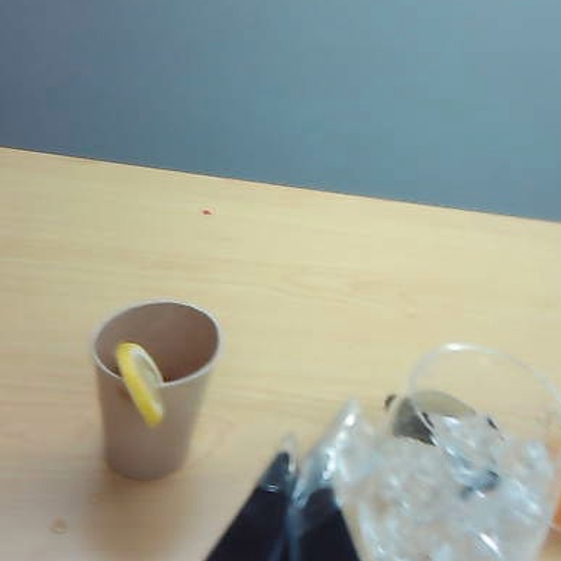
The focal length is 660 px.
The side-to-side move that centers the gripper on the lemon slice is 0.11 m to the left.
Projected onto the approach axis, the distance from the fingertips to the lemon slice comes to 0.20 m.
